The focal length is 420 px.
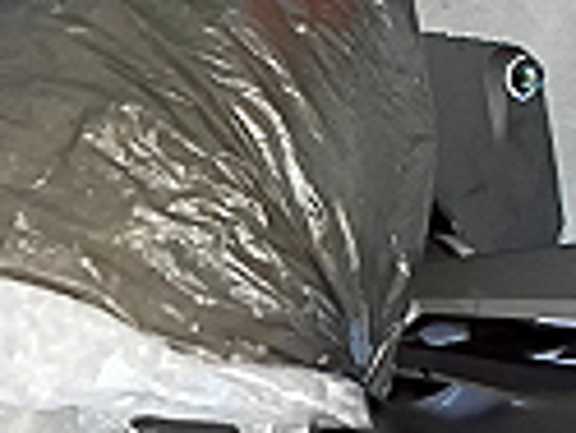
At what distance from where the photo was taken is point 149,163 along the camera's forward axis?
131 millimetres

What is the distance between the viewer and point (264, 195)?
0.133 metres

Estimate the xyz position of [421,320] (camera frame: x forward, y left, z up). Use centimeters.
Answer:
(27.5, -8.6, -6.7)

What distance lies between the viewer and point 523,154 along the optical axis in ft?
1.852

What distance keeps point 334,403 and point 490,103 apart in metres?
0.526

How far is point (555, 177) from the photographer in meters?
0.582

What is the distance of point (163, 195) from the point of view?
130mm

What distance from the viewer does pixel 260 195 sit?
0.436 ft

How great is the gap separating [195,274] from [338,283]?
0.047 meters

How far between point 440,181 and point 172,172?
43.8cm

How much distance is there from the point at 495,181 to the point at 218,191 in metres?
0.502

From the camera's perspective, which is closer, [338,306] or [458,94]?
[338,306]

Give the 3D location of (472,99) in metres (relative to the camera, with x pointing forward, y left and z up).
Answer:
(0.542, -0.233, 0.149)

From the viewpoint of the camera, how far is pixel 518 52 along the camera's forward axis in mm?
556

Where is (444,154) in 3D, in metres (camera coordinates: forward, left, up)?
(0.516, -0.189, 0.075)

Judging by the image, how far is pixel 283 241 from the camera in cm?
13.3

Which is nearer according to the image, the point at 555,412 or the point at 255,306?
the point at 255,306

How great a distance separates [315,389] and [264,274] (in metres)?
0.040

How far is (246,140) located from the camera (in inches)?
5.35

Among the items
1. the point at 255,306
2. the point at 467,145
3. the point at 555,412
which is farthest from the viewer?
the point at 467,145

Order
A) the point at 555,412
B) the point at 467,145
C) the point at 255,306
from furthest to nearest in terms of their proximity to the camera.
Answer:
the point at 467,145
the point at 555,412
the point at 255,306

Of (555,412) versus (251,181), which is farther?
(555,412)
